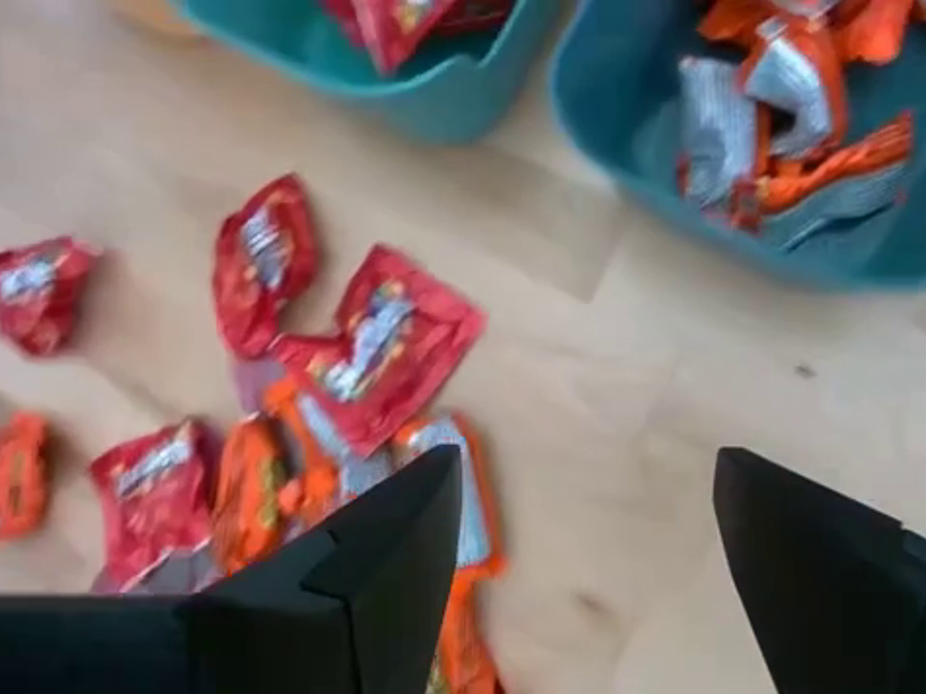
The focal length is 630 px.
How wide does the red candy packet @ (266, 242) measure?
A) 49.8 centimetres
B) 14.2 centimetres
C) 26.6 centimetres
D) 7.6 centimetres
D
